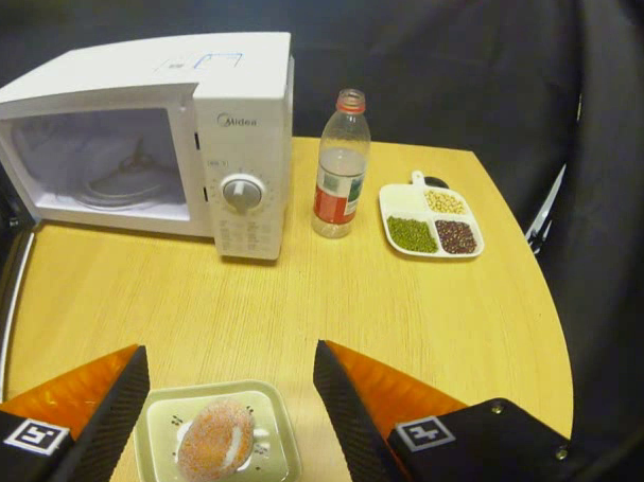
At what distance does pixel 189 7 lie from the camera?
0.463 metres

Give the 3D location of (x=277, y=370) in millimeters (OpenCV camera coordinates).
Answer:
(-39, 156, 335)

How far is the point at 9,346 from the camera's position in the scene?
10.61 inches

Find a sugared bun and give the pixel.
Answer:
(215, 438)

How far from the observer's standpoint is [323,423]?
0.973ft

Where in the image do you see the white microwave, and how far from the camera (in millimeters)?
(186, 140), 313 millimeters

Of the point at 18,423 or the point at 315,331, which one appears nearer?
the point at 18,423

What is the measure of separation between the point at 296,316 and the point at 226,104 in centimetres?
26.8

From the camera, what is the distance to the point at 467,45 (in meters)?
0.570

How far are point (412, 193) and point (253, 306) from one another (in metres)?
0.318

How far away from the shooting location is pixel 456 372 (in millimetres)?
343

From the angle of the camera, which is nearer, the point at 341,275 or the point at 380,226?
the point at 341,275

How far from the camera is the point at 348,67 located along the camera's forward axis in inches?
23.45

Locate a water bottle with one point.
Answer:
(340, 165)

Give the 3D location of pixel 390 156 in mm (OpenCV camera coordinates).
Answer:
(141, -181, 637)

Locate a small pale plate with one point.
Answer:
(271, 479)

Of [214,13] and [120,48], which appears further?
[214,13]

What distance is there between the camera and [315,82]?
0.612 m

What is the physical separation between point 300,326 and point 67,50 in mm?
767

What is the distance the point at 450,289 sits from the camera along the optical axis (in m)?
0.425

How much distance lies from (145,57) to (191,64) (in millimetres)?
90
